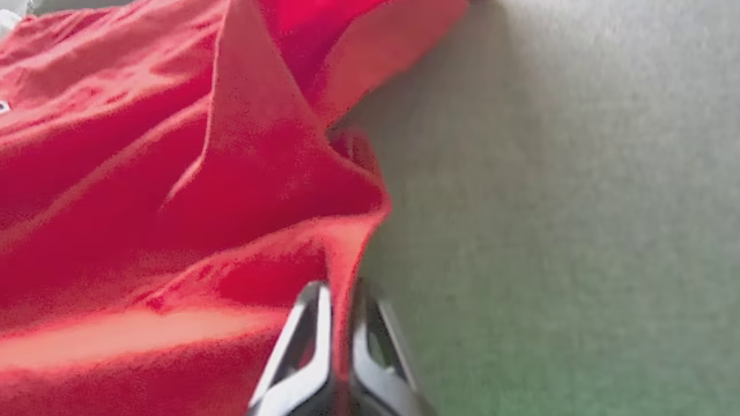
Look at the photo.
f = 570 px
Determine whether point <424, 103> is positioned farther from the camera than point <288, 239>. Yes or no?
yes
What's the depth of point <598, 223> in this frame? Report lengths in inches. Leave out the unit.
5.9
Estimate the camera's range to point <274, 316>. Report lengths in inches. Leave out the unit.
4.7
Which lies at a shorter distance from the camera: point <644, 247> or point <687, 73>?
point <644, 247>
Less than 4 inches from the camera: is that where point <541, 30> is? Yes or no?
no
